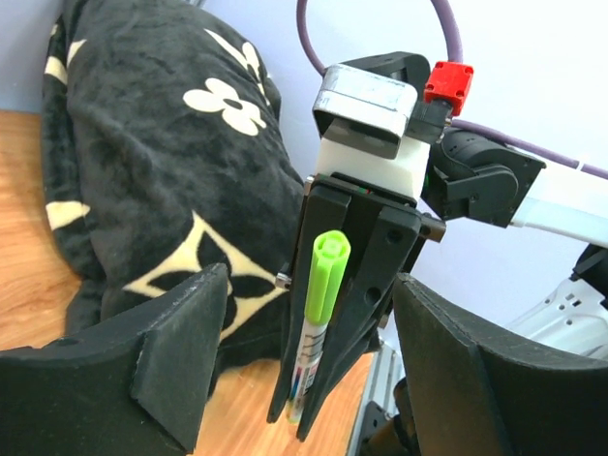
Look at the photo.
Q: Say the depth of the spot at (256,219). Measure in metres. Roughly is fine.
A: 0.42m
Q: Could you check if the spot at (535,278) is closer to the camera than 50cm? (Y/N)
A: N
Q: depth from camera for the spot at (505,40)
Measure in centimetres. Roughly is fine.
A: 61cm
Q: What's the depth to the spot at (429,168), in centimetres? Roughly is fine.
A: 27cm
